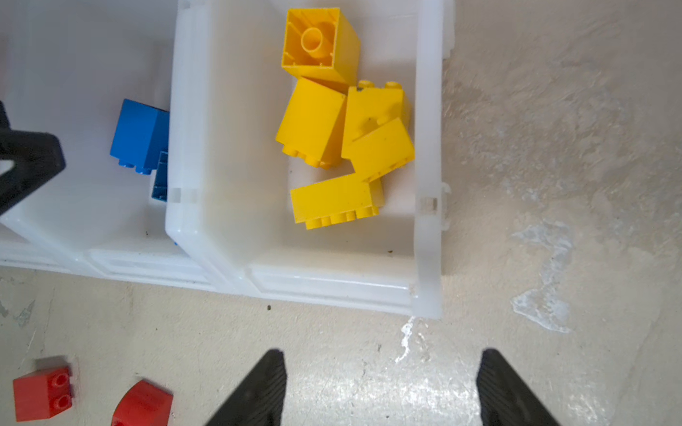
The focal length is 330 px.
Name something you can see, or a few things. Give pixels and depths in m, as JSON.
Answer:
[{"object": "yellow bin", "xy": [427, 151], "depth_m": 0.126}]

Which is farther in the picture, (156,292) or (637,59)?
(156,292)

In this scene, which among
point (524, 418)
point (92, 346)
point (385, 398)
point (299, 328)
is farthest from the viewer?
point (92, 346)

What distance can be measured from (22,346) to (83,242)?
17.6cm

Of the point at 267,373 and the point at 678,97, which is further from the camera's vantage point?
the point at 678,97

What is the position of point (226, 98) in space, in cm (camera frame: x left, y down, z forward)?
(5.8, -5.6, 17.5)

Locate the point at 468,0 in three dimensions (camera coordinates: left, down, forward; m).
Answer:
(-0.080, -0.125, 0.188)

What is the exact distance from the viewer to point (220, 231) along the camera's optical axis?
0.179m

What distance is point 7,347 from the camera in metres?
0.348

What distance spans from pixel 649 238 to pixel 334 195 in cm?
17.3

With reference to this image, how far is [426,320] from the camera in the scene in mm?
206

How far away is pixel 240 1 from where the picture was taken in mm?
177

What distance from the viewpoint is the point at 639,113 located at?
157mm

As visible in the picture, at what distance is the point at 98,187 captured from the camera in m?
0.245

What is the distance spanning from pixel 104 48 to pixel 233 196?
15.2cm

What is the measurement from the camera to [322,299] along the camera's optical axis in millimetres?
191

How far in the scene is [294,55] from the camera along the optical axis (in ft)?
0.613

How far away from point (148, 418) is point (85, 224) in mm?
137
